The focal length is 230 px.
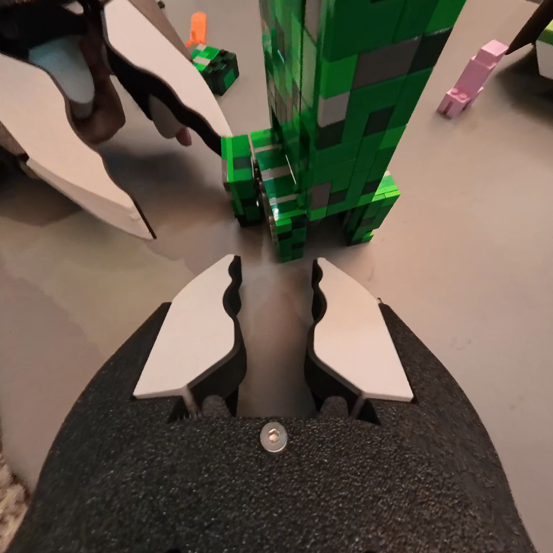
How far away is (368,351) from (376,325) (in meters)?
0.013

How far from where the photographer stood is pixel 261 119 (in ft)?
0.670

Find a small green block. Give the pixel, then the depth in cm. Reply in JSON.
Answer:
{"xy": [218, 68], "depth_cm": 20.3}

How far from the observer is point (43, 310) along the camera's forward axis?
0.520ft

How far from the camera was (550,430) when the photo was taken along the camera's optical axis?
120 millimetres

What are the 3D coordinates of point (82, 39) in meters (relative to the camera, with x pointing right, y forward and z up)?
(-0.105, 0.126, 0.129)

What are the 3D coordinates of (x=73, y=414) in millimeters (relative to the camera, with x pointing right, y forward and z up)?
(-49, 56, -34)

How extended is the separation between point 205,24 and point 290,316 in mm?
324

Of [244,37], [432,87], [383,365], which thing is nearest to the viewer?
[383,365]

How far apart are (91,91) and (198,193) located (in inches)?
3.10

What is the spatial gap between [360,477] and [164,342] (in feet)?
0.206

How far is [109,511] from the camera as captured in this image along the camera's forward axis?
40 mm

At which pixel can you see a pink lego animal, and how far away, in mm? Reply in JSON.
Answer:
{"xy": [467, 81], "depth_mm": 175}

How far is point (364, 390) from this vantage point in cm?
6.2

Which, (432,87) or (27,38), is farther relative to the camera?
(432,87)

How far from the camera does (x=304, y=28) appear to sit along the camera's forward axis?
57 millimetres

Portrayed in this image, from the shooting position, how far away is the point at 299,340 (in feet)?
0.469

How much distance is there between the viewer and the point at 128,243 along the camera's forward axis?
172 millimetres

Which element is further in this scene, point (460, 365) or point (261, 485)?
point (460, 365)

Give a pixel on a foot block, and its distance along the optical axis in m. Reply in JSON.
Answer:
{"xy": [239, 176], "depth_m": 0.127}
